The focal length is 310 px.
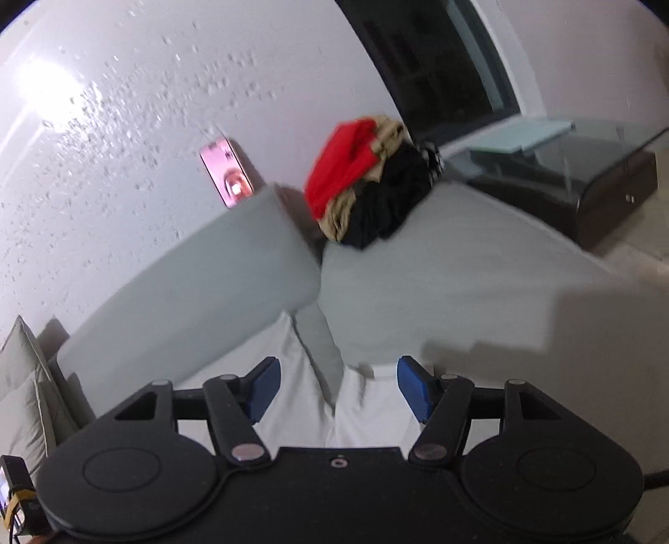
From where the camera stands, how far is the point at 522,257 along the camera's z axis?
0.262m

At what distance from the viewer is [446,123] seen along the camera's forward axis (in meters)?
0.778

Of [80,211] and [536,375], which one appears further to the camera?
[80,211]

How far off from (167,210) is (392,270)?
565 millimetres

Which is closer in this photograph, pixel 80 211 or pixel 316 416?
pixel 316 416

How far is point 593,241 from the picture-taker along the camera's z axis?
1.351ft

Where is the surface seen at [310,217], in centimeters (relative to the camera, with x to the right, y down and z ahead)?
(-6.4, -14.8, 65.1)

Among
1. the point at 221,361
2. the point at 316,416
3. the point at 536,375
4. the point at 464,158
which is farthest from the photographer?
the point at 464,158

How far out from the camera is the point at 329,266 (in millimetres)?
570

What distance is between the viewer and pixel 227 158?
622mm

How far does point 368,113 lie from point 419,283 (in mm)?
508

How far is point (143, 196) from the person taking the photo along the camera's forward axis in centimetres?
62.1

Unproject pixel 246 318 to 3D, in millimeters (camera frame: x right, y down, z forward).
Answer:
(-187, 61, 604)

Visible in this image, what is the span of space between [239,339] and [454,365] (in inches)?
18.64

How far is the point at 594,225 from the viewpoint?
0.414m

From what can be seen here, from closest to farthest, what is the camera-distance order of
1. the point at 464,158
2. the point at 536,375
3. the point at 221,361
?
1. the point at 536,375
2. the point at 221,361
3. the point at 464,158

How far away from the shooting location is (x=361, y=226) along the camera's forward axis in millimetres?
487

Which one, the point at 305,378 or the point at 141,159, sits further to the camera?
the point at 141,159

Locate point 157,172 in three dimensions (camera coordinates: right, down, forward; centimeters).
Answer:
(-43.1, -27.1, 60.7)

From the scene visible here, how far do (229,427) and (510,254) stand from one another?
0.294 m

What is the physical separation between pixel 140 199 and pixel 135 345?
1.146 ft

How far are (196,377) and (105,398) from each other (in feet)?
1.221

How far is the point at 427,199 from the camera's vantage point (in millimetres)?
461
